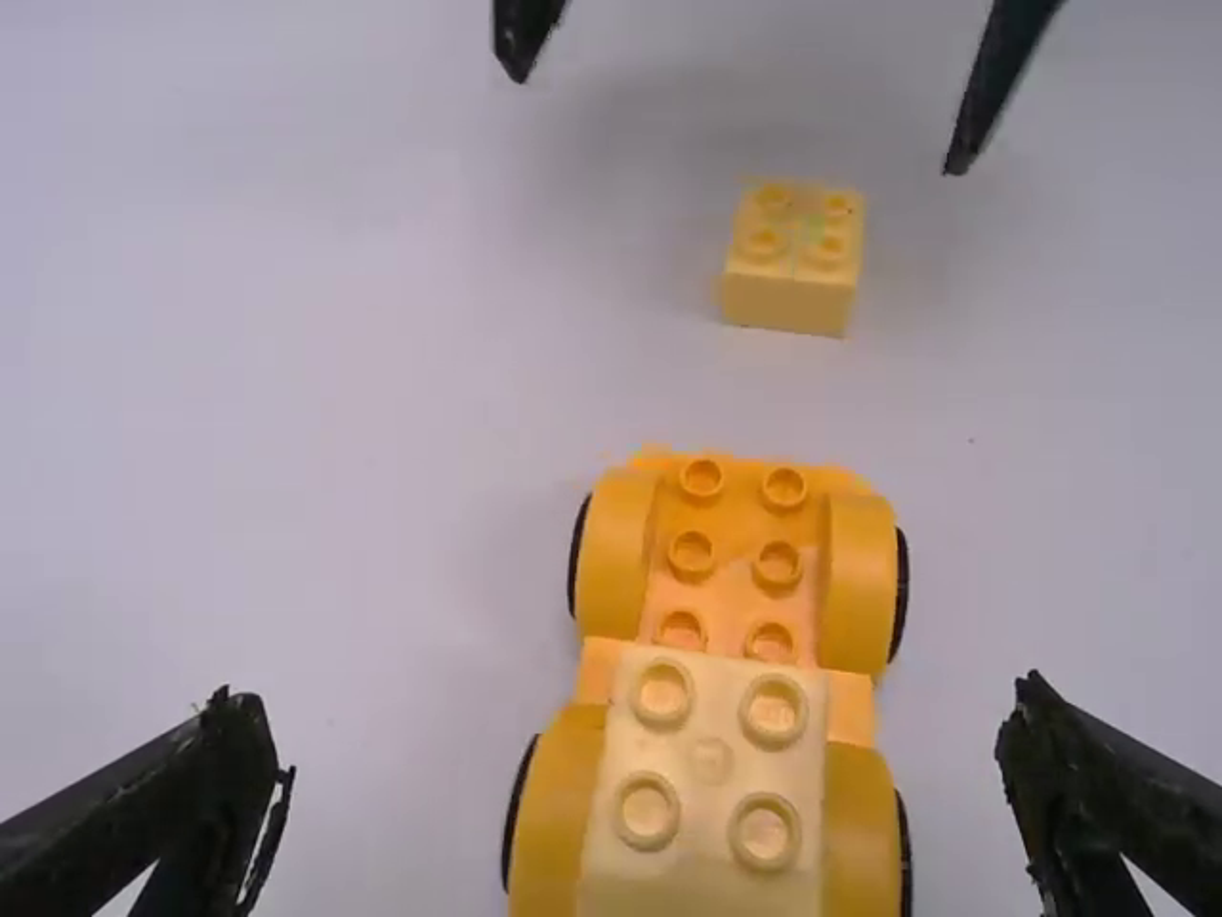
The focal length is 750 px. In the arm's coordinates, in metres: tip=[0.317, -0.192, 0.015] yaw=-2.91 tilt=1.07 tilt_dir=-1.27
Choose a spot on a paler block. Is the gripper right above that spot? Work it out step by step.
Paler block: pixel (713, 841)
Spot straight below the gripper: (644, 763)
Error right in the image ~ 0.009 m
Error up in the image ~ -0.010 m
Image right, in the arm's axes = (cos(yaw), sin(yaw)) = (cos(-2.91), sin(-2.91)) = (-0.973, -0.230)
Image up, in the arm's axes = (-sin(yaw), cos(yaw)) = (0.230, -0.973)
Move = error right * image right + error up * image up = 0.009 * (-0.973, -0.230) + (-0.010) * (0.230, -0.973) = (-0.011, 0.008) m
Goal = tip + move = (0.317, -0.192) + (-0.011, 0.008) = (0.306, -0.184) m
Length of the move = sqrt((-0.011)**2 + 0.008**2) = 0.014 m
Lined up (within 0.02 m)? 0.014 < 0.02, so yes
